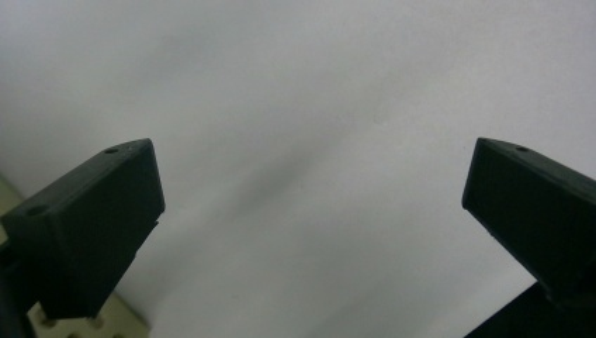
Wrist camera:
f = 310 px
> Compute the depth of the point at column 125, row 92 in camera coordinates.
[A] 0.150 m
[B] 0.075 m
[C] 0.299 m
[A]
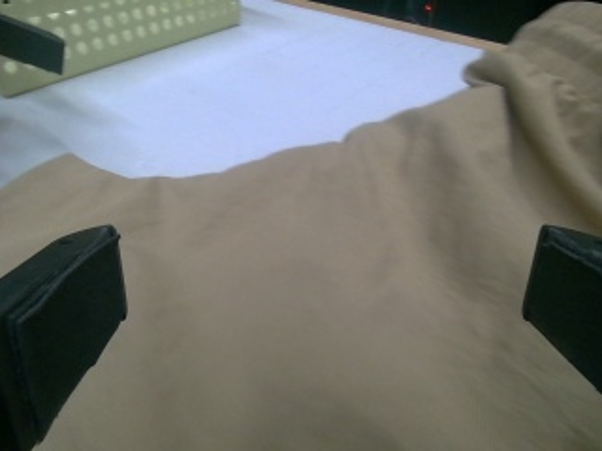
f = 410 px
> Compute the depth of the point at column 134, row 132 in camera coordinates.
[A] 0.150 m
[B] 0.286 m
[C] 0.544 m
[B]
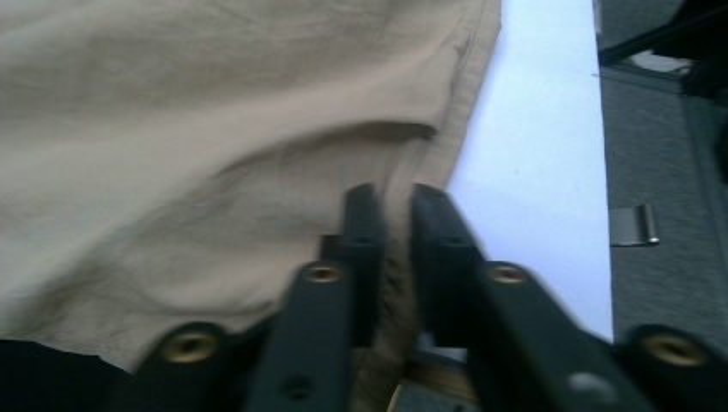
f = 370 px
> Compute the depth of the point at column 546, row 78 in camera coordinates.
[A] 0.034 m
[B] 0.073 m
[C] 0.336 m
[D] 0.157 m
[D]
